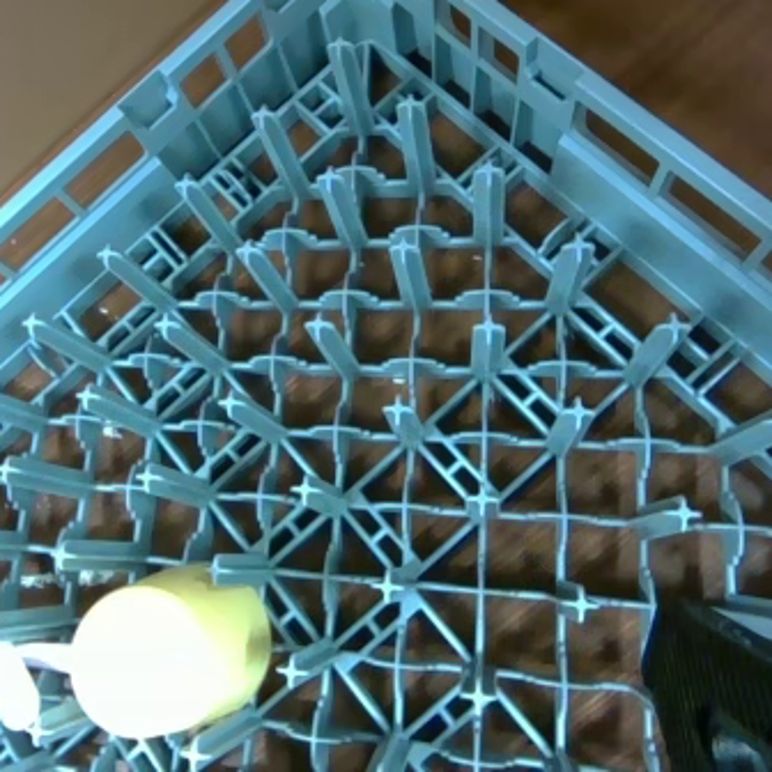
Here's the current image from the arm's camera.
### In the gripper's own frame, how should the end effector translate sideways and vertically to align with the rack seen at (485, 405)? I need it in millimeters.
Move the gripper 94 millimeters to the right and 104 millimeters down.

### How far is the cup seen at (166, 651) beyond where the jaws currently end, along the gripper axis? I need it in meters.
Roughly 0.147 meters.

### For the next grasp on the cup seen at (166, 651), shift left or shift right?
Looks like left.

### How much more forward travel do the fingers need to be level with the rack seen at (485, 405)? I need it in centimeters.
Approximately 25.5 centimeters.

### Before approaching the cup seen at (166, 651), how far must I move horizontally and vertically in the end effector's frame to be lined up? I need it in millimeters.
The sideways and vertical offset from the gripper's axis to the cup seen at (166, 651) is 50 millimeters to the left and 157 millimeters down.

